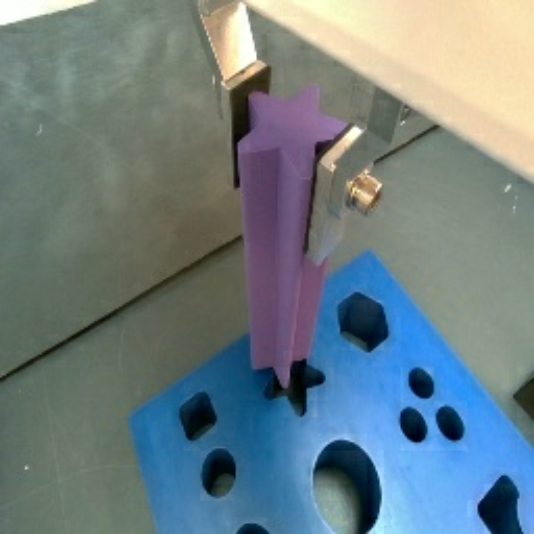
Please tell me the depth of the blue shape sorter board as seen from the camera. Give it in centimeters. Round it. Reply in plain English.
Depth: 23 cm.
